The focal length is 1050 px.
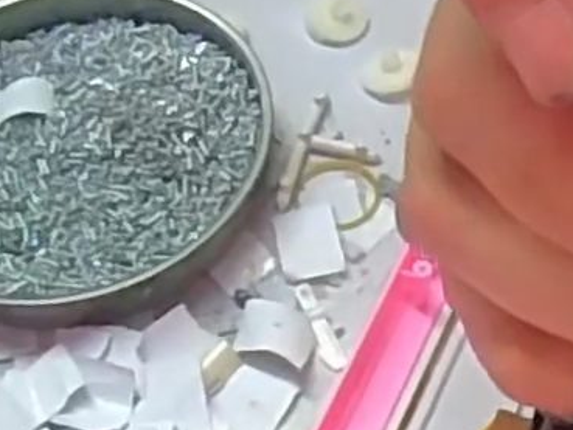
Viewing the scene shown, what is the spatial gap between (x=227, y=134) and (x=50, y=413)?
113 mm

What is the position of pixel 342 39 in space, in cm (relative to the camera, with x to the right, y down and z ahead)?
(2.1, -6.6, 40.1)

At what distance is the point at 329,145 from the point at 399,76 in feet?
0.126

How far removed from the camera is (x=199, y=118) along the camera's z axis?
0.366 meters

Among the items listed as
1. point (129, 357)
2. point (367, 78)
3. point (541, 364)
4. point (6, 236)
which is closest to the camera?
point (541, 364)

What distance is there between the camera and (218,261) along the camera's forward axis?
1.136 ft

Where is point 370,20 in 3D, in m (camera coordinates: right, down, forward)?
(0.032, -0.073, 0.404)

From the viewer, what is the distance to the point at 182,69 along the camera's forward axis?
375mm

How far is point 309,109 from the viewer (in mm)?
382

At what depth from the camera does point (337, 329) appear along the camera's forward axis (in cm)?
32.8

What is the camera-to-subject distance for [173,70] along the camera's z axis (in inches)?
14.78

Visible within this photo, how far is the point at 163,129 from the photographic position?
367 mm

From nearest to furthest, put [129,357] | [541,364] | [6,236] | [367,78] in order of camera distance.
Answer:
[541,364] → [129,357] → [6,236] → [367,78]

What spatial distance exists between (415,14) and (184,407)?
18.2 cm

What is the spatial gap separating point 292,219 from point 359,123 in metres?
0.048

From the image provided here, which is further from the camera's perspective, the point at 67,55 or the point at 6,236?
the point at 67,55

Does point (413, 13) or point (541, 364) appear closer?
point (541, 364)

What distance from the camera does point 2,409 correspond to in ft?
1.035

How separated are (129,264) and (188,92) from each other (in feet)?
0.217

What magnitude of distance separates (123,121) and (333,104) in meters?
0.075

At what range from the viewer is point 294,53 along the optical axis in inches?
15.66

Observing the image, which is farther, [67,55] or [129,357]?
[67,55]

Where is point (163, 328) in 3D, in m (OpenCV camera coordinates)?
(-0.038, 0.035, 0.321)
